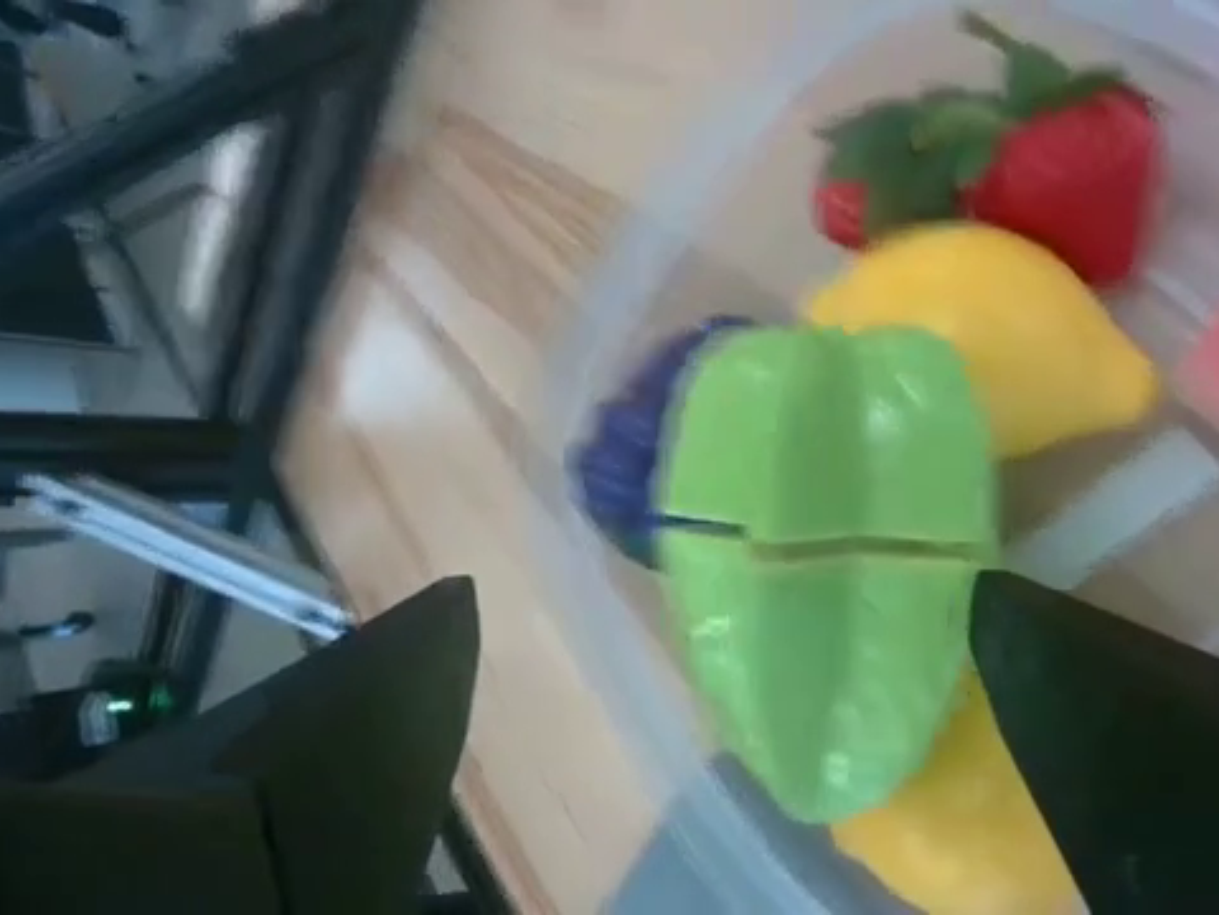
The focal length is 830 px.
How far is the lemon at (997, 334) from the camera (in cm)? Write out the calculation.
True span ~ 5.3 cm
Edges: (877, 249), (1125, 426)
Apparent span = sqrt((1125 - 877)**2 + (426 - 249)**2) = 305 px
Depth = focal length * true span / apparent span = 830 * 5.3 / 305 = 14.4 cm
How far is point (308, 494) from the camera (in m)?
0.409
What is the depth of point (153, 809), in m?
0.048
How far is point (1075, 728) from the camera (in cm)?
8.4
